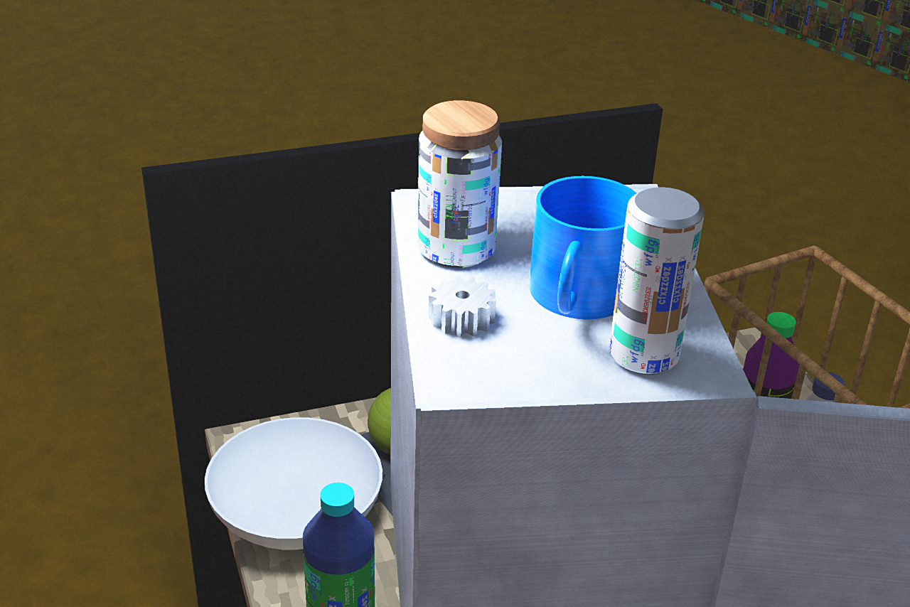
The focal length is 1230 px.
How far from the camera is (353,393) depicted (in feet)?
6.330

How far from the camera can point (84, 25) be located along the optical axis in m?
4.603

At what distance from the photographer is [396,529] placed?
123.7 centimetres

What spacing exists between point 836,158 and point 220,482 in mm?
3071

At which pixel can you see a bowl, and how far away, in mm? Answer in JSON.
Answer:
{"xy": [288, 477], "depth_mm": 1345}

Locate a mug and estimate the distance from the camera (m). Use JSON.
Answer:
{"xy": [575, 253], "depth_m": 0.919}

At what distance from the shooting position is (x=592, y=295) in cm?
96.0

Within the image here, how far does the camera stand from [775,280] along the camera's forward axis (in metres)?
1.366

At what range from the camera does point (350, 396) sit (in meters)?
1.930

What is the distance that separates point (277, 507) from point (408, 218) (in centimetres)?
39.2

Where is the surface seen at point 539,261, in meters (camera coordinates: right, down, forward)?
(0.066, -0.033, 0.970)

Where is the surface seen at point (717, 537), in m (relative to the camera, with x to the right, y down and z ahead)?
(0.208, 0.186, 0.980)

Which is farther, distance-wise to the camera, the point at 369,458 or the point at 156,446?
the point at 156,446

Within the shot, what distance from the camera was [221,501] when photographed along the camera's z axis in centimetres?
128.3

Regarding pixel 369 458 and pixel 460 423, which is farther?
pixel 369 458

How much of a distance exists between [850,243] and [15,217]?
2357mm

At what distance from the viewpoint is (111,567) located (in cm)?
241.6

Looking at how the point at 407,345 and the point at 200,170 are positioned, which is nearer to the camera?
the point at 407,345

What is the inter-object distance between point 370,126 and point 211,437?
2695 millimetres
